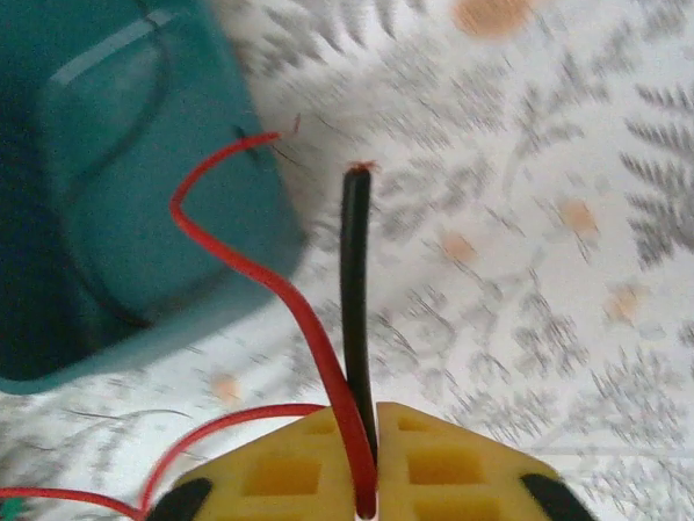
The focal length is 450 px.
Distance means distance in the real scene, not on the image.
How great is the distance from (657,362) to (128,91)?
338 millimetres

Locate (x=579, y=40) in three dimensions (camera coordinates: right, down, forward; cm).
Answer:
(12.2, -11.6, 23.1)

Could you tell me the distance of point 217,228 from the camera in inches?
10.16

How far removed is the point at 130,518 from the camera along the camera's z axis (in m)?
0.23

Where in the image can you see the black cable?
(354, 291)

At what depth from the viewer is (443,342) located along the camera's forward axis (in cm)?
21.3

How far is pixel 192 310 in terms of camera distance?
179 mm

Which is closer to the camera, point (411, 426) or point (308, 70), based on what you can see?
point (411, 426)

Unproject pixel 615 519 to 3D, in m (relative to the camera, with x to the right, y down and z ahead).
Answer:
(0.109, 0.105, 0.179)

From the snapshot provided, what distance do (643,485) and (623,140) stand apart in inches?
6.05

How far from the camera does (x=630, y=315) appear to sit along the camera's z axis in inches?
7.67

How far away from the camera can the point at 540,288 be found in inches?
8.18

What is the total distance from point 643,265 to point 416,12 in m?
0.19

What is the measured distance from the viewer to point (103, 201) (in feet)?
0.93

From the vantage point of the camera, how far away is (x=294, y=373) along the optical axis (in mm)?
229

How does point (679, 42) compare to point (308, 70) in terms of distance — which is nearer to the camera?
point (679, 42)

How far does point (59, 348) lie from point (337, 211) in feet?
0.53

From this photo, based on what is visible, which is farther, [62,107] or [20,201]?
[62,107]
